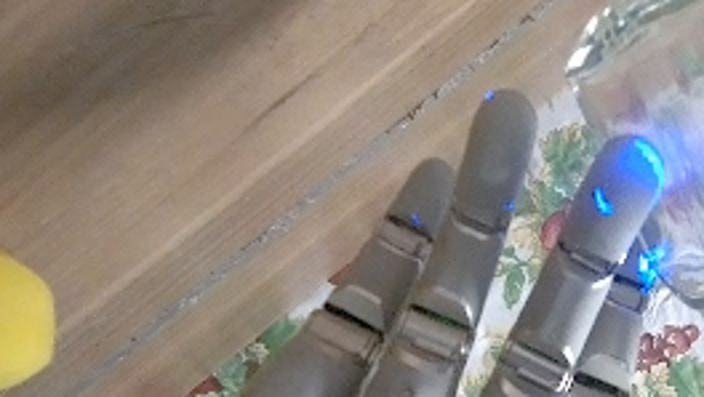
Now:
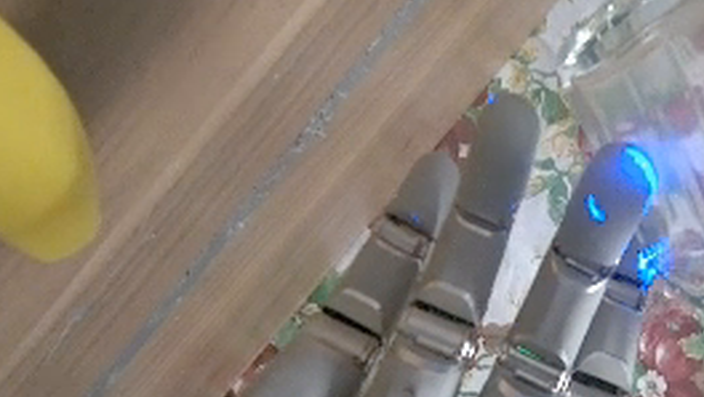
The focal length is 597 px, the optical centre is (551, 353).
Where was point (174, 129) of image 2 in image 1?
[141, 246]
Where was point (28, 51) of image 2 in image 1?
[12, 267]
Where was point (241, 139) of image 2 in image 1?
[205, 242]
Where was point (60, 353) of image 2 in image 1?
out of view
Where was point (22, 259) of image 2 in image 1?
out of view
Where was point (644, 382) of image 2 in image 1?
out of view
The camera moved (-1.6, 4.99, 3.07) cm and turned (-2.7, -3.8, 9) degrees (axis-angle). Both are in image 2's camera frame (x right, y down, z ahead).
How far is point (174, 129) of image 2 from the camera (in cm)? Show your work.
Match in image 1: (141, 246)
Lens distortion: small, but non-square pixels can throw off triangulation
Depth by eye: about 22.0 cm
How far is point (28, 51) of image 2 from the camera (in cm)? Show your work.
Match in image 1: (12, 267)
Lens distortion: small, but non-square pixels can throw off triangulation
Depth by eye: about 12.0 cm
